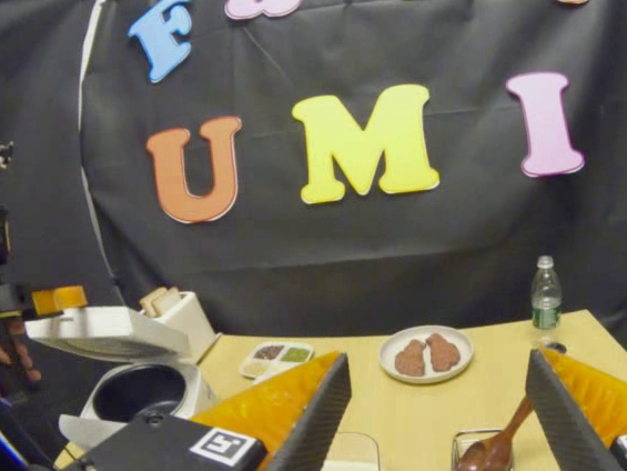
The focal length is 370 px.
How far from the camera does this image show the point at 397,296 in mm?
890

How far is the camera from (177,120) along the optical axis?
94.5cm

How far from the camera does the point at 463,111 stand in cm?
77.4

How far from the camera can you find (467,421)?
1.546 ft

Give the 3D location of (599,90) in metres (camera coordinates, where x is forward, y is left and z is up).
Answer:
(0.642, -0.722, 0.447)

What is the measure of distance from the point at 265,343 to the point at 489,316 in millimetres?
589

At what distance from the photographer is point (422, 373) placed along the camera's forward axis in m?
0.62

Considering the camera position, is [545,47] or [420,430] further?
[545,47]

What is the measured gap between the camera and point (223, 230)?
0.98m

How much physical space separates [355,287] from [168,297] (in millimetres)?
487

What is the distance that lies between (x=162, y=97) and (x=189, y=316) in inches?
26.82

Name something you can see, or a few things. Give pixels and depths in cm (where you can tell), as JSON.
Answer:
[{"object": "sauce dish", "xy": [276, 356], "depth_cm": 80.2}, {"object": "bottle", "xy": [544, 294], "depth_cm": 55.9}, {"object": "white rice cooker", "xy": [138, 390]}]

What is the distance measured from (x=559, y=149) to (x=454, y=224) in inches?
13.96

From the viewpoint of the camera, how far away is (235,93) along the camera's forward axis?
2.967 ft

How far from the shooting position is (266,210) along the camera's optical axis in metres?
0.94

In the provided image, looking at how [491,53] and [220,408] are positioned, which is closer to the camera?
[220,408]

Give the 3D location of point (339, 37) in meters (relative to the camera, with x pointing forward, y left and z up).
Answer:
(0.820, -0.026, 0.589)

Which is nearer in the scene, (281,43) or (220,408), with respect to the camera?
(220,408)
